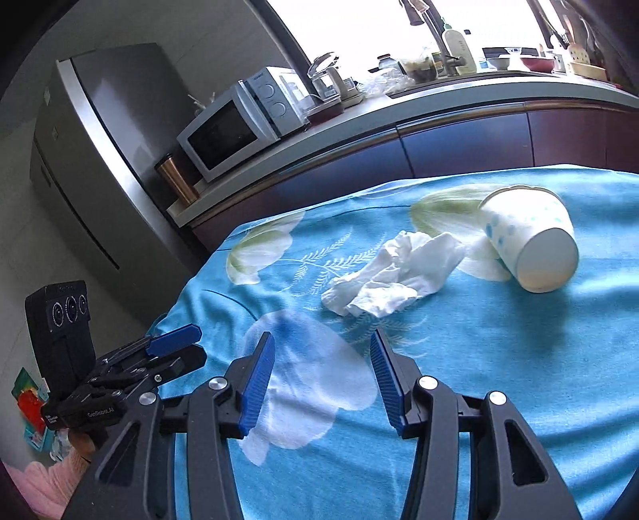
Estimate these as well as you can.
[INFO] the microwave at <240, 124> range from camera: 25.3 inches
[INFO] the white paper cup at <527, 236> range from camera: 4.1 inches
[INFO] the blue flowered tablecloth at <499, 360> range from camera: 4.4 inches
[INFO] the spot at pixel <168, 339> range from camera: 7.7 inches
[INFO] the spot at pixel <289, 323> range from camera: 8.8 inches
